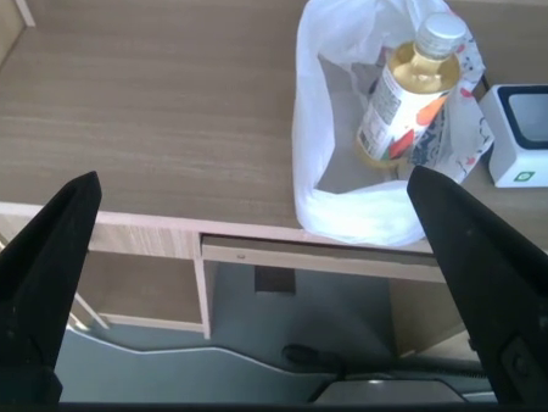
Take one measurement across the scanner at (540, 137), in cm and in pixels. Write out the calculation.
Physical size ≈ 12.0 cm
Endpoints: (539, 84), (542, 187)
Apparent size = √((542 − 539)² + (187 − 84)²) = 103 px
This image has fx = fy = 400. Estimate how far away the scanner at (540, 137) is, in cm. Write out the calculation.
Depth = focal length × physical size ÷ apparent size = 400 × 12.0 ÷ 103 = 46.6 cm
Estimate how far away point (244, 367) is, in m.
1.001
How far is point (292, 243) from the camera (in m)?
0.520
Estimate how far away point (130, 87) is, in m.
0.546
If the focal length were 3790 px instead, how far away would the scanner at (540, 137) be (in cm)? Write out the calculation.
Depth = focal length × physical size ÷ apparent size = 3790 × 12.0 ÷ 103 = 441.6 cm
